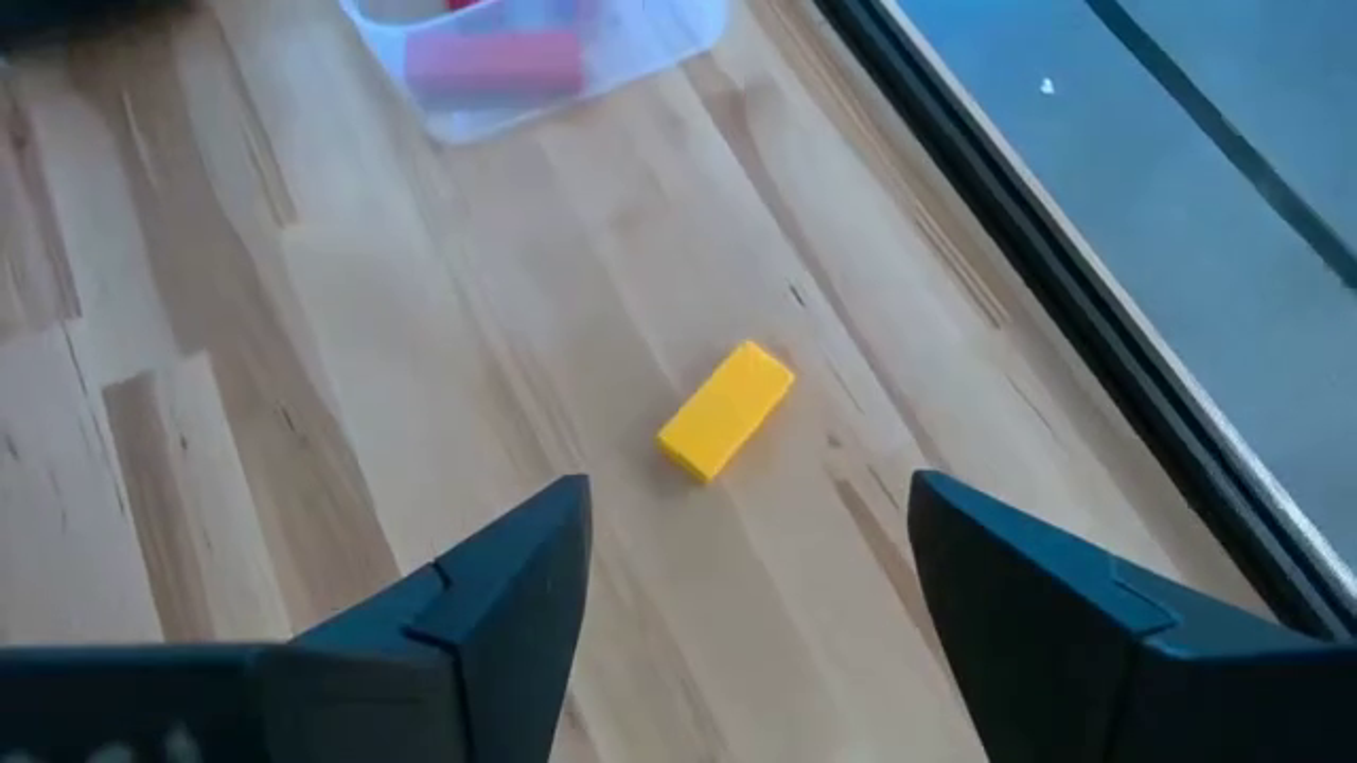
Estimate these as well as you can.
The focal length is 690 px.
Since the yellow block @ (747, 384) won't move, the red bar block @ (516, 62) must go to the right in the image to meet it.
In image terms, the vertical direction the yellow block @ (747, 384) must move to reach the red bar block @ (516, 62) is up.
